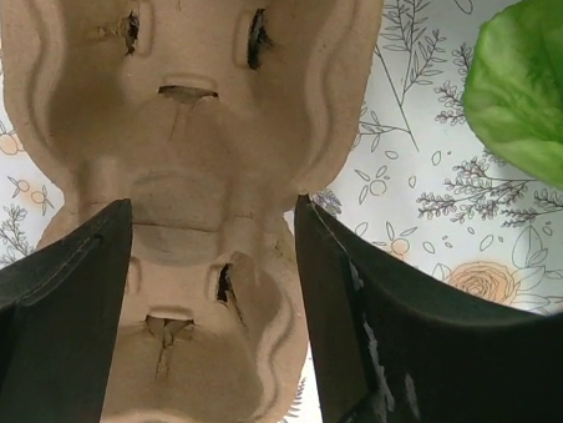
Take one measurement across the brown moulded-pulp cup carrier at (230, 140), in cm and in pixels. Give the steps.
Actual size ~ 9.9 cm
Edges: (21, 139), (351, 142)
Apparent size = sqrt((351 - 21)**2 + (142 - 139)**2) = 330 px
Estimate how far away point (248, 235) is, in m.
0.165
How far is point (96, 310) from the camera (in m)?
0.107
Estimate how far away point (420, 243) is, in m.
0.242
